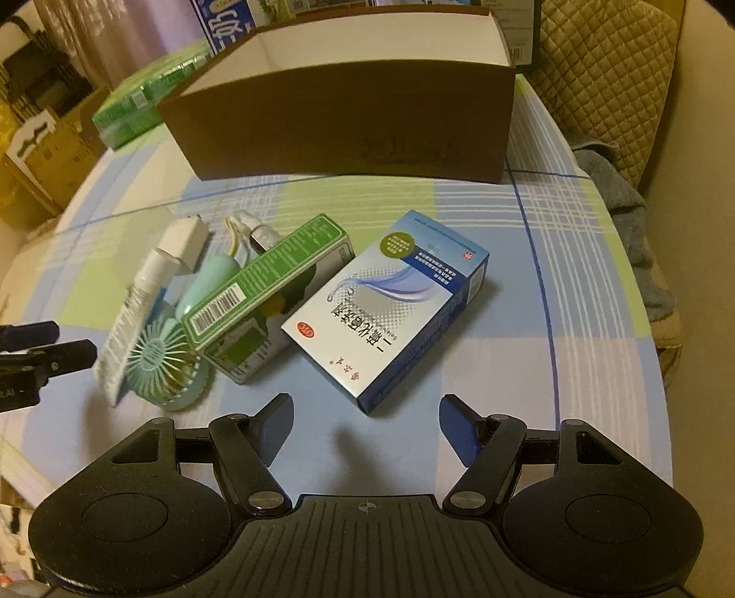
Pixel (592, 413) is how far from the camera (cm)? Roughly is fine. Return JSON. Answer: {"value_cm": 18}
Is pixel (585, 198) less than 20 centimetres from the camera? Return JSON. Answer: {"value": false}
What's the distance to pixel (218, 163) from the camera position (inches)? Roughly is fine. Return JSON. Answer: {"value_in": 13}
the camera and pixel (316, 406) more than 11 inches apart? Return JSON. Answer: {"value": false}
